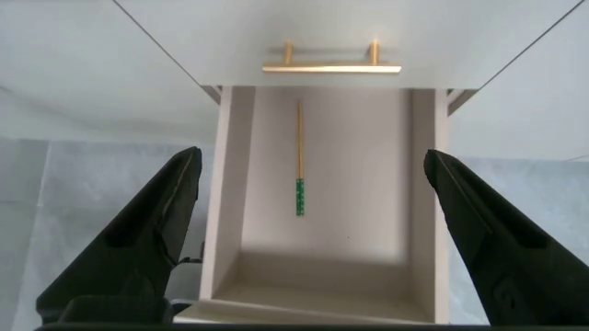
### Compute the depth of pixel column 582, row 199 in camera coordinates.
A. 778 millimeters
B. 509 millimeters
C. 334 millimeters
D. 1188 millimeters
A

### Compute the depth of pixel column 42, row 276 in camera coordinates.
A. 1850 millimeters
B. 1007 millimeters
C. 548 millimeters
B

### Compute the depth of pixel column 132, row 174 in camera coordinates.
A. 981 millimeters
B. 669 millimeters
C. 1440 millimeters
A

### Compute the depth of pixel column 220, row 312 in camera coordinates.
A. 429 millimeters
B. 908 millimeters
A

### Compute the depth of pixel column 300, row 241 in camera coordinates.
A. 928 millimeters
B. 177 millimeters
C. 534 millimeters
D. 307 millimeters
C

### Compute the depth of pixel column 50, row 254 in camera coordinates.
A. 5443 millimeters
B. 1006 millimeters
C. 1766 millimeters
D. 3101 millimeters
B

